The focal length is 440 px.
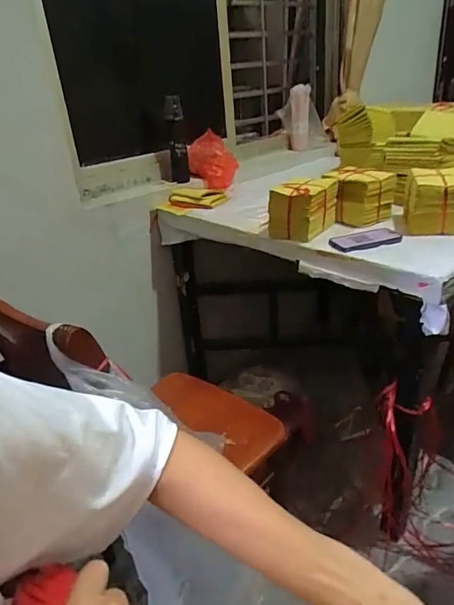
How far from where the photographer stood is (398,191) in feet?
3.735

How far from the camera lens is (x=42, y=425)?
0.294m

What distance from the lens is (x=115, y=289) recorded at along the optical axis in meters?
1.880

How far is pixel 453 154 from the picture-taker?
1.201m

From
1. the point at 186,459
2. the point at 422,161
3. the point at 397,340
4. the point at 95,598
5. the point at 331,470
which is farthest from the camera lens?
the point at 331,470

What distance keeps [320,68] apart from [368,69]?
0.751ft

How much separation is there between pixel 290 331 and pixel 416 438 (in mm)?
534

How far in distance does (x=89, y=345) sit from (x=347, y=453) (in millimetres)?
1286

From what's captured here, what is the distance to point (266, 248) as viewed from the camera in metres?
1.160

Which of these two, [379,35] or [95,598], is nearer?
[95,598]

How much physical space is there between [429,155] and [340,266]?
47.3 cm

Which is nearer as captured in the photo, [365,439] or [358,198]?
[358,198]

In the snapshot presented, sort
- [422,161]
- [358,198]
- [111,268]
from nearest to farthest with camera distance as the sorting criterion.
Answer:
[358,198]
[422,161]
[111,268]

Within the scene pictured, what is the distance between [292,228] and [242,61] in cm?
121.0

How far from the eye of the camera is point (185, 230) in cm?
145.6

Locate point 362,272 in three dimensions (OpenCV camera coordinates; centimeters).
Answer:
(29.5, -6.6, 95.5)

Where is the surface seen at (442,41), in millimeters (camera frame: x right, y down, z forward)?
(996, -1210, 2037)

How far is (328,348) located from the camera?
61.81 inches

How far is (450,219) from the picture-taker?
3.308ft

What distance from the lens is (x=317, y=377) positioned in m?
1.626

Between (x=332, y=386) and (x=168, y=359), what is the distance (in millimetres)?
717

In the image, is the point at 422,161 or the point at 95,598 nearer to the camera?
the point at 95,598

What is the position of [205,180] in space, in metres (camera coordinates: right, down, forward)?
(-0.079, -0.454, 1.639)
